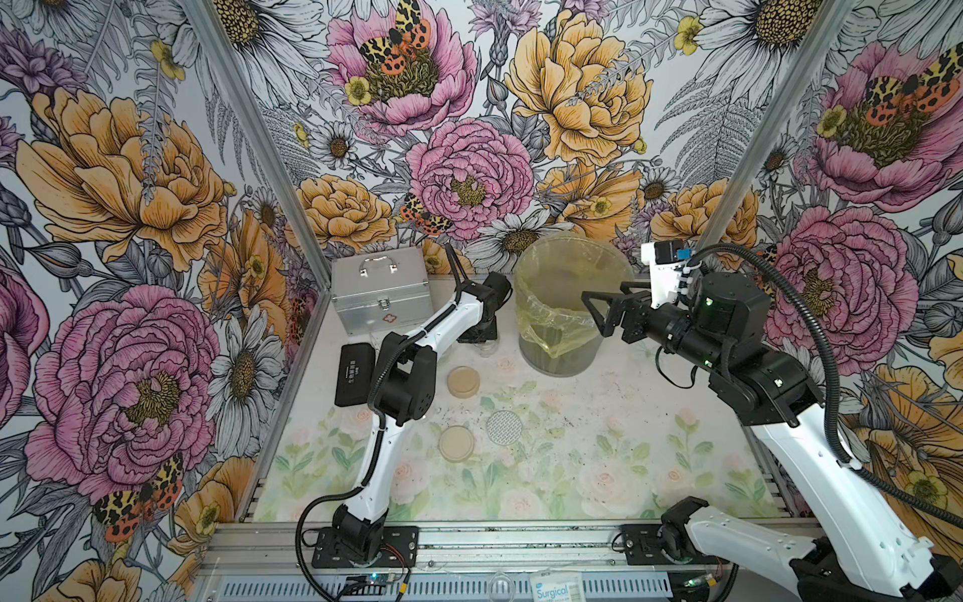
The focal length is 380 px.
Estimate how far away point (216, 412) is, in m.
0.779
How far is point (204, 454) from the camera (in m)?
0.747
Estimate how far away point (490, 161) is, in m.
0.974
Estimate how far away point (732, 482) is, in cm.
84.1
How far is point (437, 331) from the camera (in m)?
0.648
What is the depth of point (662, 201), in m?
1.070
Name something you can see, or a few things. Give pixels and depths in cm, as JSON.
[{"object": "loose beige lid", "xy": [463, 382], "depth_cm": 98.7}, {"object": "peeled foil seal disc", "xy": [504, 427], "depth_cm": 90.4}]
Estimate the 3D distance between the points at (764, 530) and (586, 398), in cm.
45.8
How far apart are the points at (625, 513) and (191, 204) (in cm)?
105.3
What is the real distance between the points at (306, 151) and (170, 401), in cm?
63.3
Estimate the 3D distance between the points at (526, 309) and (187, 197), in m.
0.674
